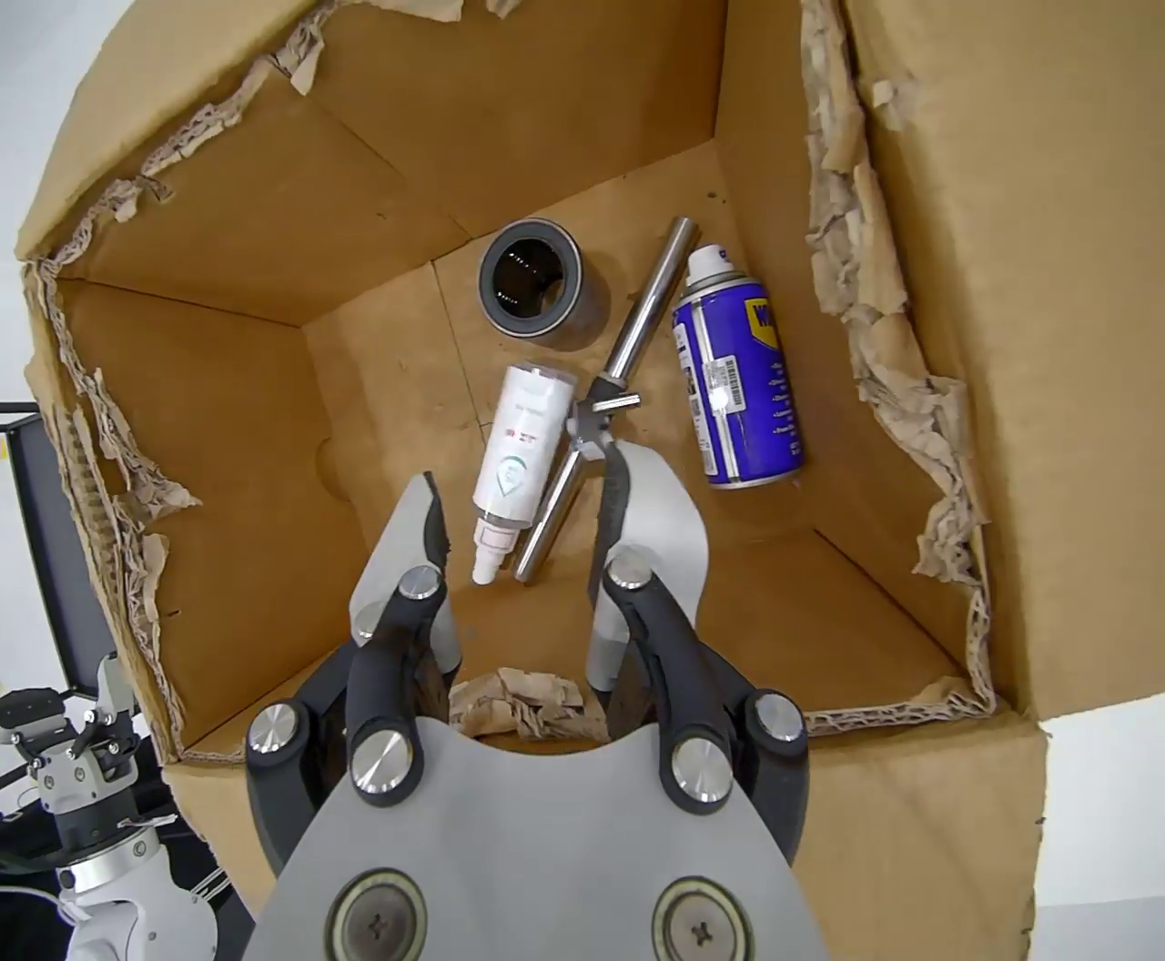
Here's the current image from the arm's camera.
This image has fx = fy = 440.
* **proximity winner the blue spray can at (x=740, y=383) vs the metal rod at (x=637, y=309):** the blue spray can
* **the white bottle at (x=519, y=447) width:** 3.8 cm
